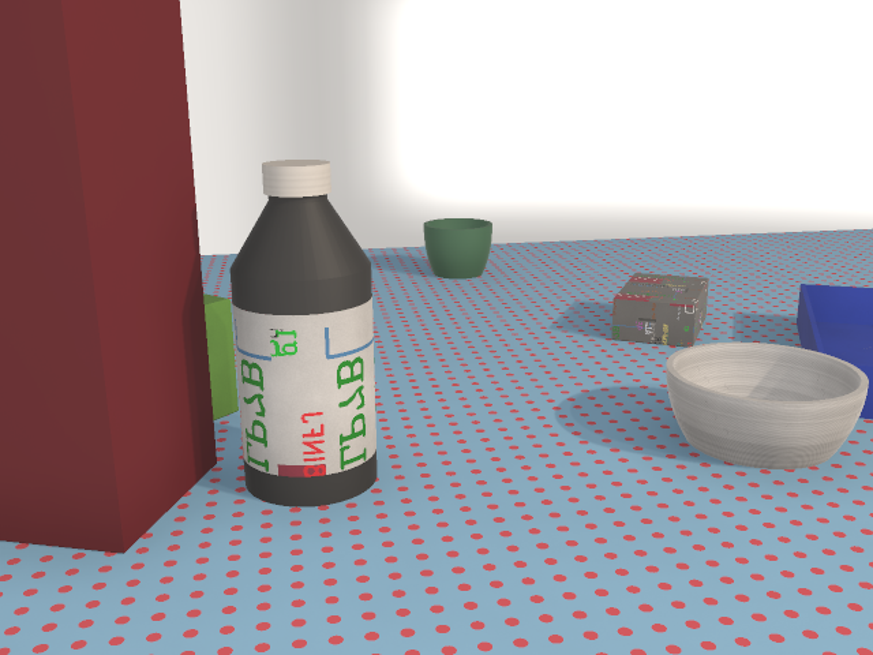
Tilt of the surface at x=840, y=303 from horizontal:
90 deg
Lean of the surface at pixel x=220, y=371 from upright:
0 deg
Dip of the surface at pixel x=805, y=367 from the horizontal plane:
82 deg
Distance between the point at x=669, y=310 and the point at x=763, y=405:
21.5 cm
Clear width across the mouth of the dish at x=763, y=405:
9.2 cm
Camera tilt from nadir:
74 deg
